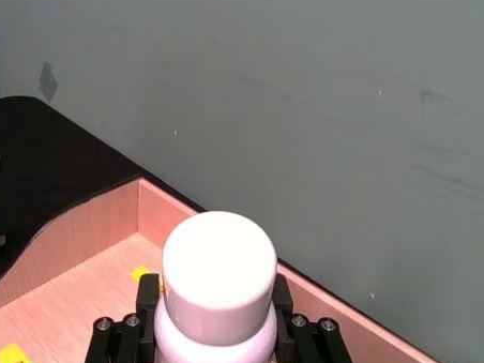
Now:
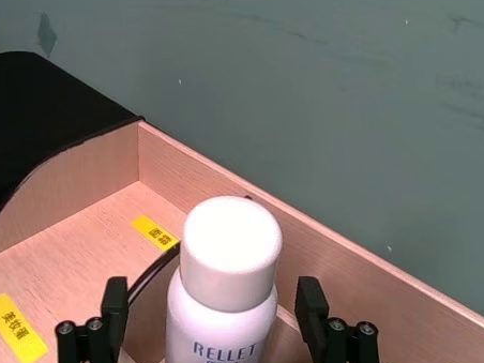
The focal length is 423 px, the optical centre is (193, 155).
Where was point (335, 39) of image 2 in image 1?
[319, 103]
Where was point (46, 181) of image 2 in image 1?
[55, 236]
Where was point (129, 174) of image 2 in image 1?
[129, 226]
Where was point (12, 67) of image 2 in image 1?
[14, 112]
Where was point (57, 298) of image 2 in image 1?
[63, 347]
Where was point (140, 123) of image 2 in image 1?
[141, 181]
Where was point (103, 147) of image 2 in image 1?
[107, 203]
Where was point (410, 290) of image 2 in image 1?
[383, 344]
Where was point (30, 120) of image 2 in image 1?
[32, 165]
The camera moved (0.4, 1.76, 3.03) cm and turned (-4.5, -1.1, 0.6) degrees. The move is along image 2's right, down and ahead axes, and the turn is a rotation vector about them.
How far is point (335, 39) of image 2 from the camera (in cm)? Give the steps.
Same point in image 1: (319, 103)
Lens distortion: small
With the camera's turn undone = (319, 103) rotated by (4.5, 1.1, -0.6) degrees = (329, 67)
Shift in y = 67 - 39 = 28 px
Pixels from centre = 67 - 155 = -88 px
Depth = (focal length × move down - pixels from centre × move ahead) / shift = (423 × 1.76 - (-88) × 3.03) / 28 = (744.48 - (-266.64)) / 28 = 1011.12 / 28 = 36.1 cm
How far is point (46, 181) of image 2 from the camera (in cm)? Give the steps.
Same point in image 1: (55, 236)
Lens distortion: small
With the camera's turn undone = (55, 236) rotated by (4.5, 1.1, -0.6) degrees = (66, 203)
Shift in y = 203 - 181 = 22 px
Pixels from centre = 203 - 155 = 48 px
Depth = (focal length × move down - pixels from centre × move ahead) / shift = (423 × 1.76 - 48 × 3.03) / 22 = (744.48 - 145.44) / 22 = 599.04 / 22 = 27.2 cm
